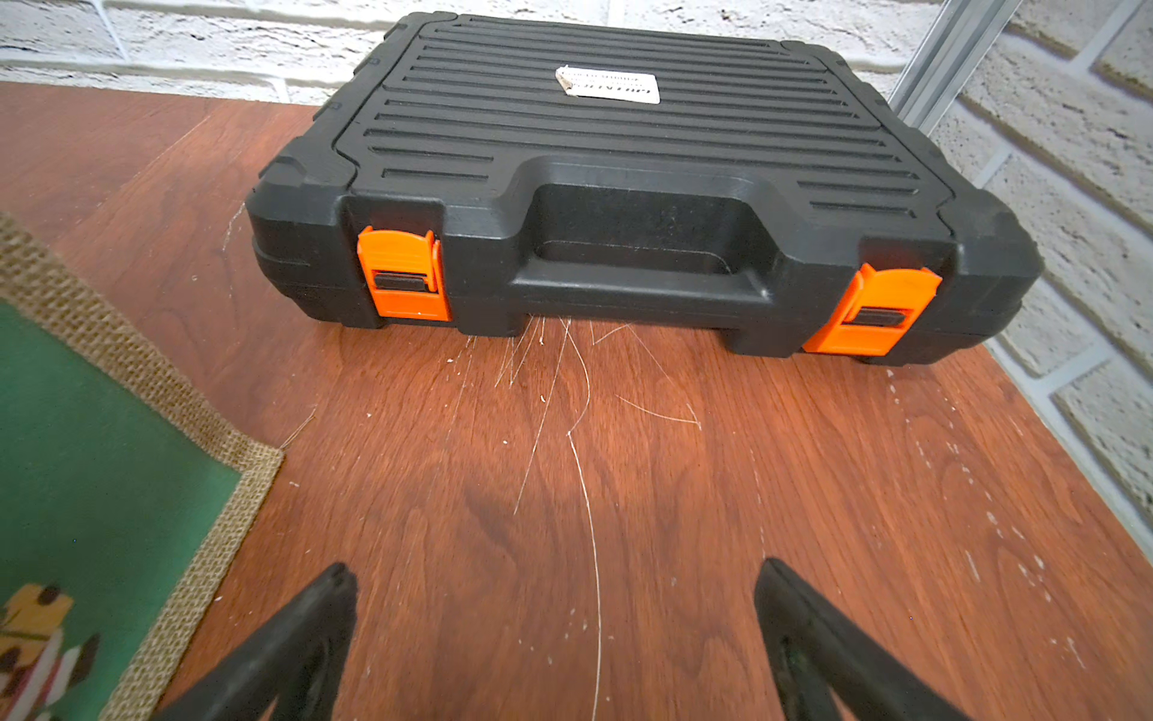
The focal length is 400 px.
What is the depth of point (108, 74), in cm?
38.8
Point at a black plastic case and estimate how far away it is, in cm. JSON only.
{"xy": [710, 208], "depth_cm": 20.3}
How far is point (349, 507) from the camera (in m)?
0.165
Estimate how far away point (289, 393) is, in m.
0.195
